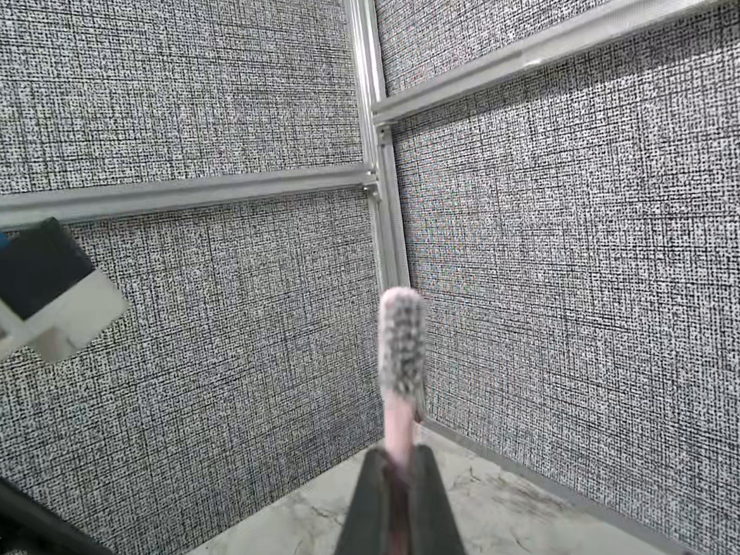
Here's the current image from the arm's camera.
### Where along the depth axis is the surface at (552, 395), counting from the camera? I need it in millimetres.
531 mm.

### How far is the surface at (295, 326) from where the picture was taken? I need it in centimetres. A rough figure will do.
64 cm.

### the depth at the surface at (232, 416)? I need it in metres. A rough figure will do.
0.60 m.

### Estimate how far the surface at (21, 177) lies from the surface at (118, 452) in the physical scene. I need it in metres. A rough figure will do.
0.30 m.

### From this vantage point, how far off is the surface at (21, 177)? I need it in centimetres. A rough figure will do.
47 cm.

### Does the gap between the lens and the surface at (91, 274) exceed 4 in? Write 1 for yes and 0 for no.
1

